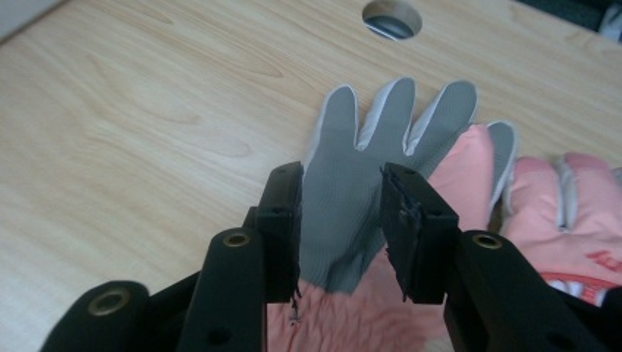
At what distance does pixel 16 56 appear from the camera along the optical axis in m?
0.218

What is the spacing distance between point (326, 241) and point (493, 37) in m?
0.239

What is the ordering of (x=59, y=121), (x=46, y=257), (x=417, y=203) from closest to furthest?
1. (x=417, y=203)
2. (x=46, y=257)
3. (x=59, y=121)

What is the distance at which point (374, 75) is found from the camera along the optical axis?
0.762ft

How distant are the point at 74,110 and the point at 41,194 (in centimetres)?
5.8

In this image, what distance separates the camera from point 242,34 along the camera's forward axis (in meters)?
0.242

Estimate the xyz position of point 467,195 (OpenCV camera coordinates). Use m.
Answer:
(0.067, 0.008, 0.136)

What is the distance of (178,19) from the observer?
244 mm

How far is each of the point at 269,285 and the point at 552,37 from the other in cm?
31.5

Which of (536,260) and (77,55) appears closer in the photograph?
(536,260)

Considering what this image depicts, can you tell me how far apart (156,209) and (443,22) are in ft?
0.851

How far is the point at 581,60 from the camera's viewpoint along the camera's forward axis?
253 millimetres

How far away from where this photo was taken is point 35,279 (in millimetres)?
160

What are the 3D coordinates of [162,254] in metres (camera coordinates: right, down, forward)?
(-0.079, 0.042, 0.169)

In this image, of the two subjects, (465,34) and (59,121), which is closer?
(59,121)

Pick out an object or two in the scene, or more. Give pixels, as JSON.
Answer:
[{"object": "pink cuff", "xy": [364, 313]}]

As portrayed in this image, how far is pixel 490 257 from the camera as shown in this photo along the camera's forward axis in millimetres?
64

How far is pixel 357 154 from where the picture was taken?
0.169 metres
